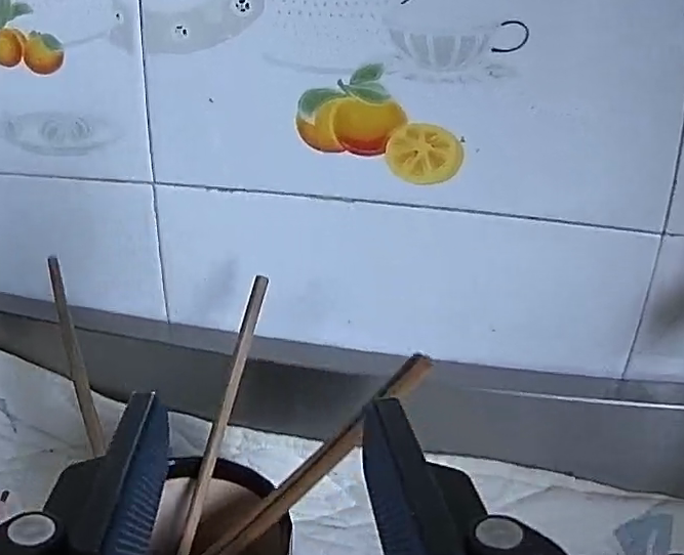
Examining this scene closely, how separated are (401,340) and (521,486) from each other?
13.3 centimetres

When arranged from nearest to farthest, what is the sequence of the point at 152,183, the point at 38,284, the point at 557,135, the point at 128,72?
the point at 557,135 → the point at 128,72 → the point at 152,183 → the point at 38,284

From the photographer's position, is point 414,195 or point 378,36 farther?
point 414,195

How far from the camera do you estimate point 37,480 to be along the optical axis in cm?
42.8

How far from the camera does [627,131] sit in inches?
12.86

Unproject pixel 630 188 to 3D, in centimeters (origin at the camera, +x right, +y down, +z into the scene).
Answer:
(17.1, -4.9, 34.2)

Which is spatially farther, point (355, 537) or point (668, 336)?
point (355, 537)

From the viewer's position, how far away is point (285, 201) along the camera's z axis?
15.18 inches

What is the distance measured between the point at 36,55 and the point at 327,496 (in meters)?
0.369

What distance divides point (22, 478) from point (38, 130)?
0.879ft

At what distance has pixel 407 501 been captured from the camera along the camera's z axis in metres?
0.089

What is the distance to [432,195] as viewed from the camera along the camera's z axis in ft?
1.203

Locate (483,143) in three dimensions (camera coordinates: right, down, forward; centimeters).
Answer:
(8.1, -7.5, 34.7)

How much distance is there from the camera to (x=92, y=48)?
0.358 meters

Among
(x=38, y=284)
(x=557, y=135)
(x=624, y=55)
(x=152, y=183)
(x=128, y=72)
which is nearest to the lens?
(x=624, y=55)

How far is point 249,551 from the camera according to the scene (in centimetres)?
30.3

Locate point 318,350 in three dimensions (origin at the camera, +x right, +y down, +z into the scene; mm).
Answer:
(-16, 50, 427)

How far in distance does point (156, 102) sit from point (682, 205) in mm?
329

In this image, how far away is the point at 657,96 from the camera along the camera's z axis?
313 mm

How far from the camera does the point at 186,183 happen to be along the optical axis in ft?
1.291

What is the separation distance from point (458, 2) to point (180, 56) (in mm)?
166

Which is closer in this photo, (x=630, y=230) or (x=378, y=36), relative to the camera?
(x=378, y=36)

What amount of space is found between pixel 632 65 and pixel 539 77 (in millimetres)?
55
